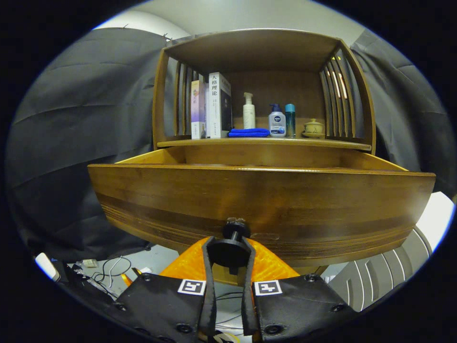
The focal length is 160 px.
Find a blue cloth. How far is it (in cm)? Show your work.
Pixel: (249, 132)
Edge pixels: (228, 132), (270, 132)
Size in pixels = 270 - 228 = 42 px
True size ~ 13.5 cm
Distance from the camera = focal length * true size / size in pixels = 160 * 13.5 / 42 = 51.4 cm
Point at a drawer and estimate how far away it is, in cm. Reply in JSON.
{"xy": [258, 200], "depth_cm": 13.7}
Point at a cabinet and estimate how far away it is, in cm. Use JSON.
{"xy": [160, 95], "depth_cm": 35.3}
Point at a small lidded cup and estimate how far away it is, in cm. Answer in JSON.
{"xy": [313, 127], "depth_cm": 47.9}
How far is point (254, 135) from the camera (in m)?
0.48
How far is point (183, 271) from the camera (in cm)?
7.9
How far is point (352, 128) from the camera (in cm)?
31.6
